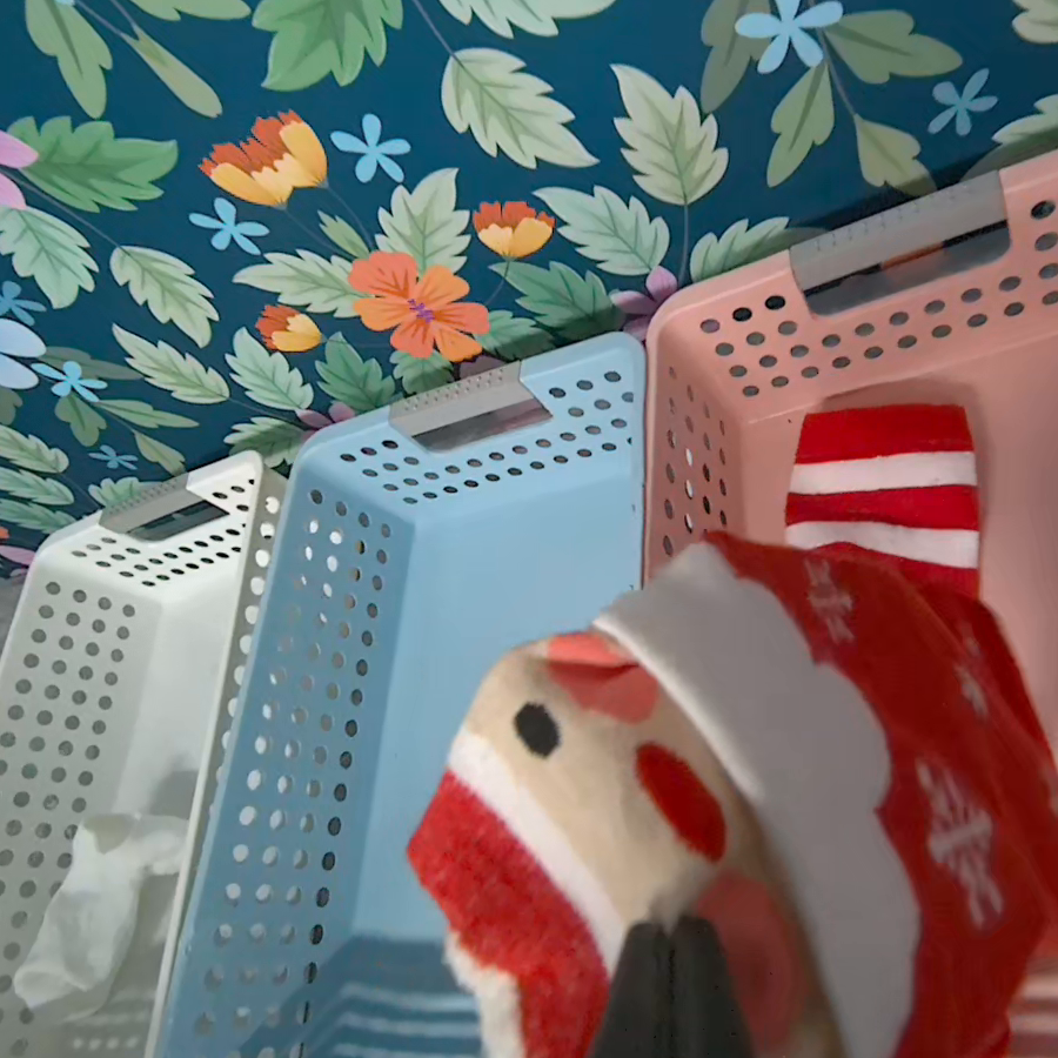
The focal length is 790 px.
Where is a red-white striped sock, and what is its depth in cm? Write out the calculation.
Location: (884, 491)
Edge pixels: (787, 500), (979, 500)
Apparent span = 979 - 787 = 192 px
Real span ~ 7.9 cm
Depth = focal length * real span / apparent span = 790 * 7.9 / 192 = 32.5 cm
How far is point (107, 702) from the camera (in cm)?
51.0
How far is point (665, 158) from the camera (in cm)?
36.4
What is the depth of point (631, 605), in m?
0.11
